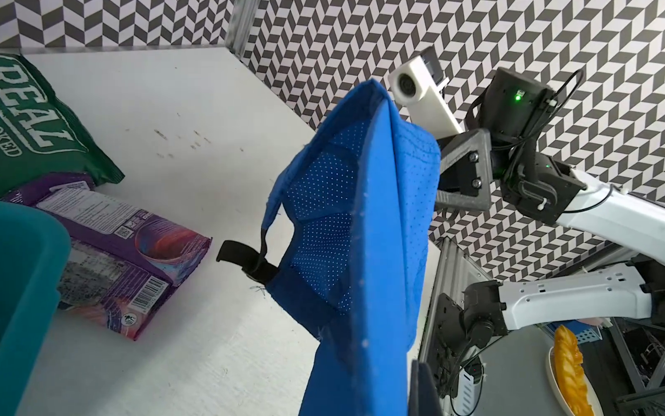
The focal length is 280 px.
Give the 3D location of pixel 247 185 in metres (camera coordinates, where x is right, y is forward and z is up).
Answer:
(-0.143, 0.519, 0.034)

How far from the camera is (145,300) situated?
1.066 ft

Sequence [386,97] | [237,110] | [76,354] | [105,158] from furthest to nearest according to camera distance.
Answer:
[237,110] → [105,158] → [76,354] → [386,97]

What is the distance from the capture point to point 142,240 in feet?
1.156

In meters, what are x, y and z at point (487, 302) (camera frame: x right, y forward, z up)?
(0.259, 0.423, -0.148)

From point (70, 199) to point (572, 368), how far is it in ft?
3.158

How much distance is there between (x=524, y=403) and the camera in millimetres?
511

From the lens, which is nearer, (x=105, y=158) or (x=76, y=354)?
(x=76, y=354)

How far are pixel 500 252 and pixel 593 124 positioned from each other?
0.350 metres

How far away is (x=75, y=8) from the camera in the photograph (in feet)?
1.558

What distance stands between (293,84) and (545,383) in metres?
0.936

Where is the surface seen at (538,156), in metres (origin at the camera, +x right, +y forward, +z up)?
(0.241, 0.293, 0.058)

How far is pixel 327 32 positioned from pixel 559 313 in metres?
0.691

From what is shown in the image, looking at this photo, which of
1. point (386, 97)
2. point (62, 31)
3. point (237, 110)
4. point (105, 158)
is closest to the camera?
point (386, 97)

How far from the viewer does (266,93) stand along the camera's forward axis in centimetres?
72.6

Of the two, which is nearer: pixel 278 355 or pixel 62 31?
pixel 278 355

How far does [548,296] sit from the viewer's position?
369mm

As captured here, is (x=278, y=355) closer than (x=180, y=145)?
Yes

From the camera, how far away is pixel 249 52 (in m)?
0.768

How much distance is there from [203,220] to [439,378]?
0.448 meters

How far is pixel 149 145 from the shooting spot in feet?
1.554

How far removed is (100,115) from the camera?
464 mm

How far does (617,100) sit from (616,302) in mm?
400
